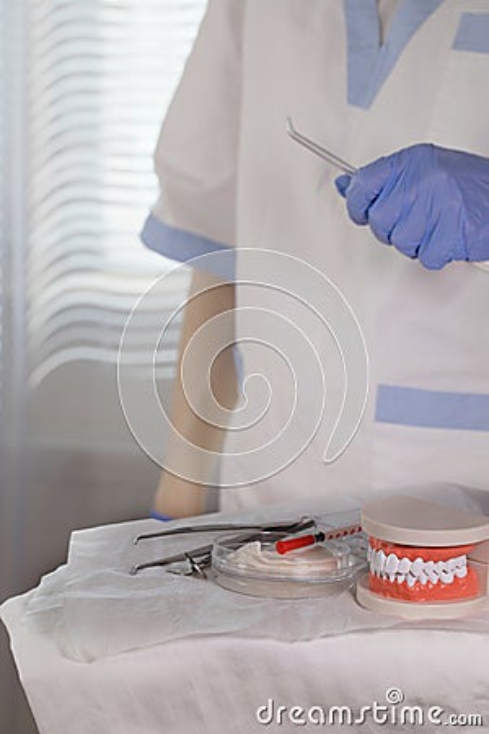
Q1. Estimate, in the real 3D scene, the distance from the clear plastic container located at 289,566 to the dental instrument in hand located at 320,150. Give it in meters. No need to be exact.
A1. 0.3

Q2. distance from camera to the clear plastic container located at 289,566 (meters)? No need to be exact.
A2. 1.2

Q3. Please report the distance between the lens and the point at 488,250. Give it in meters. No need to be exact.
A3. 1.4

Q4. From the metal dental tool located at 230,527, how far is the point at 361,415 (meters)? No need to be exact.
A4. 0.2

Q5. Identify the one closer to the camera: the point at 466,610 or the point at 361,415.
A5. point at 466,610

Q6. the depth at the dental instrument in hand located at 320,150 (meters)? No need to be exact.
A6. 1.3

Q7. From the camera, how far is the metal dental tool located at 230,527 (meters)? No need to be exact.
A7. 1.3

